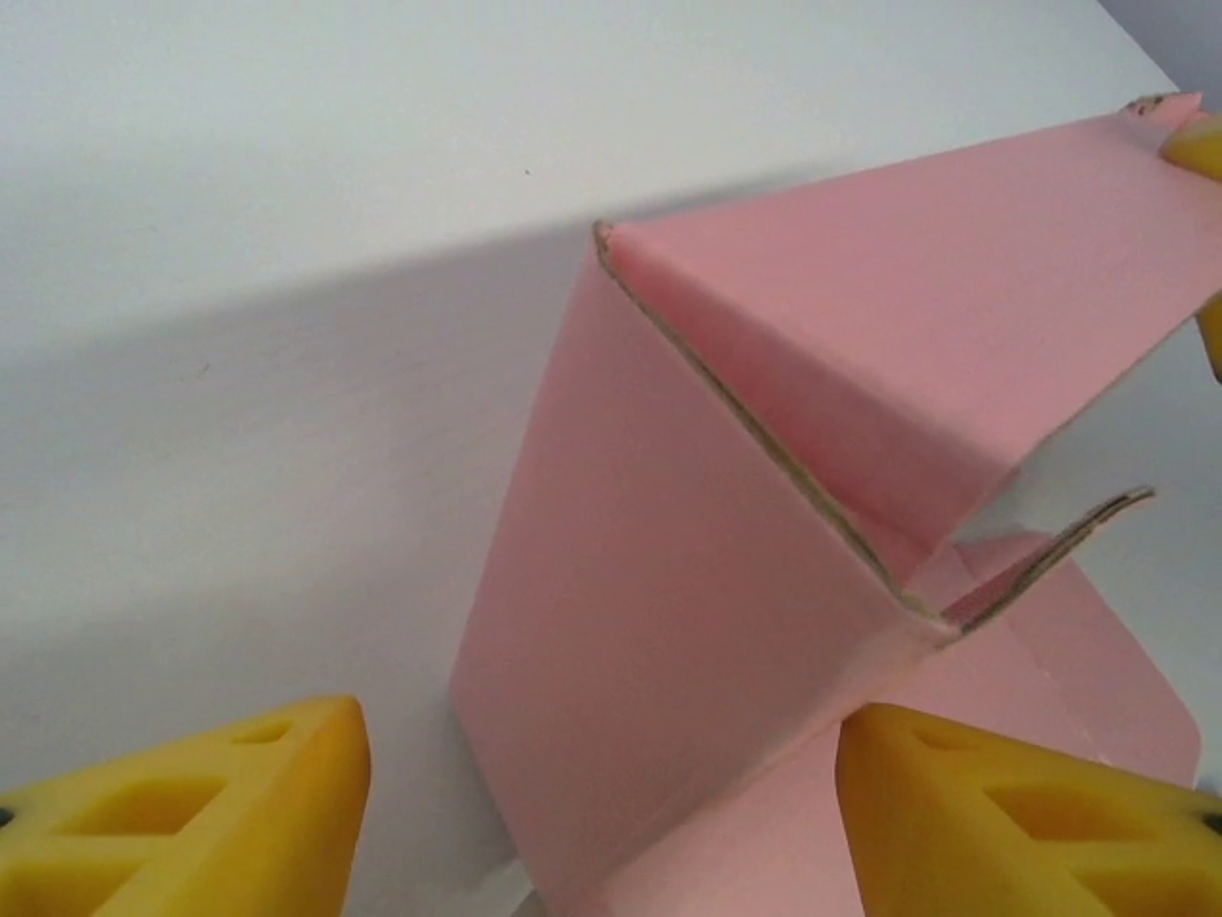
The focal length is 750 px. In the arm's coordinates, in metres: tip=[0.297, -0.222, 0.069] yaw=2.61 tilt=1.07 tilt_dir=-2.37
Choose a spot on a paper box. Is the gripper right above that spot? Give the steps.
Paper box: at (795, 381)
Spot straight below the gripper: (619, 736)
Offset right in the picture: about -0.008 m, ignoring height (the point only appears right of the landing spot because of the viewpoint)
Offset up in the picture: about 0.018 m
Picture right, in the arm's axes = (cos(yaw), sin(yaw)) = (cos(2.61), sin(2.61)) = (-0.862, 0.507)
Picture up, in the arm's axes = (-sin(yaw), cos(yaw)) = (-0.507, -0.862)
Move = offset right * picture right + offset up * picture up = -0.008 * (-0.862, 0.507) + 0.018 * (-0.507, -0.862) = (-0.002, -0.020) m
Target = tip + move = (0.297, -0.222) + (-0.002, -0.020) = (0.295, -0.242) m
Distance to move = sqrt((-0.002)^2 + (-0.020)^2) = 0.02010 m
Lined up (within 0.02 m)? 0.02010 >= 0.02, so no
